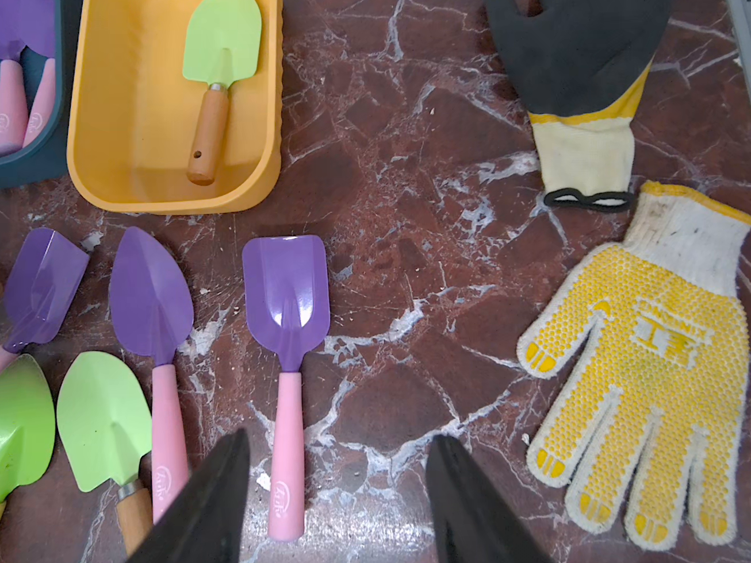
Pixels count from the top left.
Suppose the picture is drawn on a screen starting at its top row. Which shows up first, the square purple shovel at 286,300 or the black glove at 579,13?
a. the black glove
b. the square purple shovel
a. the black glove
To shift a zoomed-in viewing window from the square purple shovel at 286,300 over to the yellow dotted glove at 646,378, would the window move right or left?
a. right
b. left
a. right
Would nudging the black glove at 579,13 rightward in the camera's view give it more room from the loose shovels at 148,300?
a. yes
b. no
a. yes
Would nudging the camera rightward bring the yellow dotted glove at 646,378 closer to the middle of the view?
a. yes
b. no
a. yes
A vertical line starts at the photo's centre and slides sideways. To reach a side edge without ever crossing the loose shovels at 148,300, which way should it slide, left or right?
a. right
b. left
a. right
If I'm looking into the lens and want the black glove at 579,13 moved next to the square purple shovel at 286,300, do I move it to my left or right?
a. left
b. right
b. right
